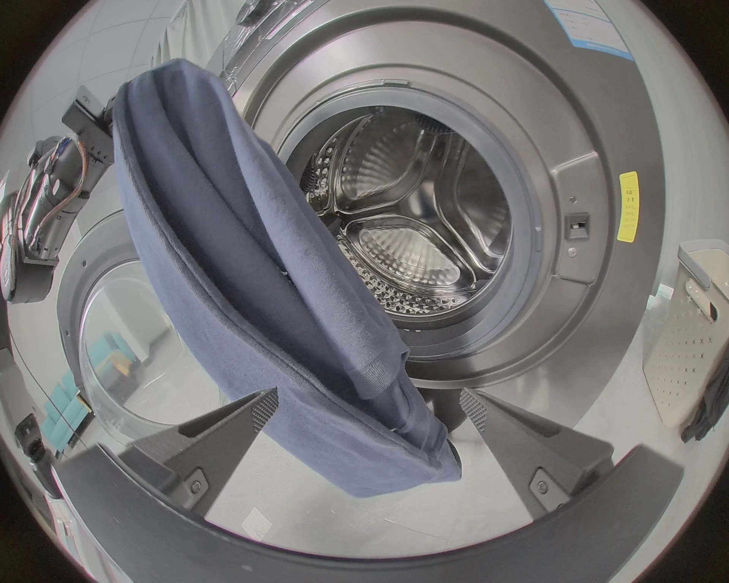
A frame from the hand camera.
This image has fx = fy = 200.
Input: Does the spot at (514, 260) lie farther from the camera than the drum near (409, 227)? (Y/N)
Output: N
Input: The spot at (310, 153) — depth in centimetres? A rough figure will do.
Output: 20 cm
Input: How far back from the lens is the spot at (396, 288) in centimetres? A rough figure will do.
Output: 55 cm
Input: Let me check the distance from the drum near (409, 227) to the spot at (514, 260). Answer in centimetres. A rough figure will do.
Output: 35 cm
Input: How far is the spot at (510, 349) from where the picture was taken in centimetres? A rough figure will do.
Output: 19 cm
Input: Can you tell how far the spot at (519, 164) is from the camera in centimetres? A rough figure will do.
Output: 10 cm
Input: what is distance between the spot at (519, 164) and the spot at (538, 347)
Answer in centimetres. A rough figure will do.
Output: 18 cm
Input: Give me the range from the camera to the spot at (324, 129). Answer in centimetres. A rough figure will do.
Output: 17 cm
